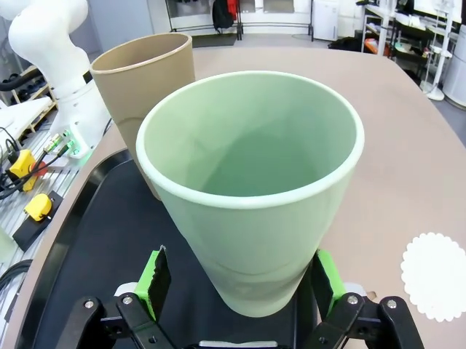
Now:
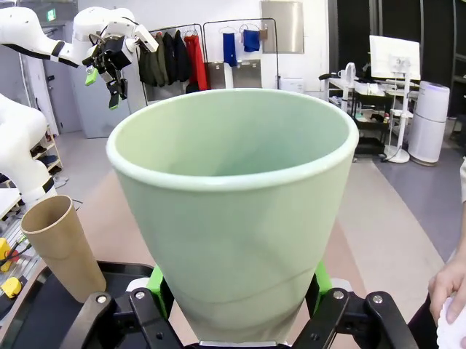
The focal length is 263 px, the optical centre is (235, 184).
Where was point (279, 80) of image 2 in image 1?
[313, 2]
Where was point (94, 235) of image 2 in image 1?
hidden
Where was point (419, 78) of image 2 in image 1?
[460, 21]
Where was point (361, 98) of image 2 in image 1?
[402, 28]
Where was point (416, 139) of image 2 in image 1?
[452, 80]
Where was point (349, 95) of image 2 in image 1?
[390, 24]
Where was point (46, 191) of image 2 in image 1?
[87, 82]
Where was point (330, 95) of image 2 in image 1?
[368, 22]
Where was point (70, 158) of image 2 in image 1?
hidden
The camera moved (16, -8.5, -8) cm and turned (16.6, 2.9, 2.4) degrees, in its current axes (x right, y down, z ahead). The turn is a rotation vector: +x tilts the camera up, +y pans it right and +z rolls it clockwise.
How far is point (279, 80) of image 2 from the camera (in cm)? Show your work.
Match in image 1: (313, 2)
Lens distortion: too large to triangulate
Depth ≈ 355.3 cm
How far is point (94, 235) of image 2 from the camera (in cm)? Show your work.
Match in image 1: hidden, so can't triangulate
Depth ≈ 48.5 cm
